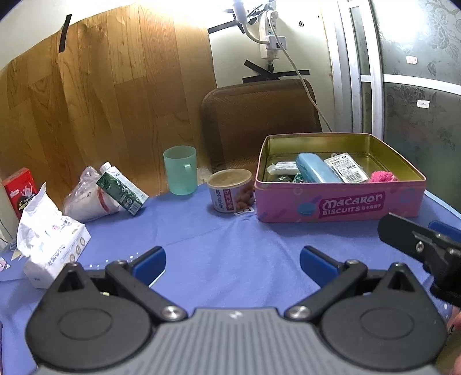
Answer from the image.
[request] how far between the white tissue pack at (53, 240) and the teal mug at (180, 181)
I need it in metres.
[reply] About 0.309 m.
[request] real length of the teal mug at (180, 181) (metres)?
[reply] My estimate is 0.125 m.
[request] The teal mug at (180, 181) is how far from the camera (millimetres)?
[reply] About 485 mm from the camera.
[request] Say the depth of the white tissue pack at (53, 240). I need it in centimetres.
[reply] Close to 27.4 cm.
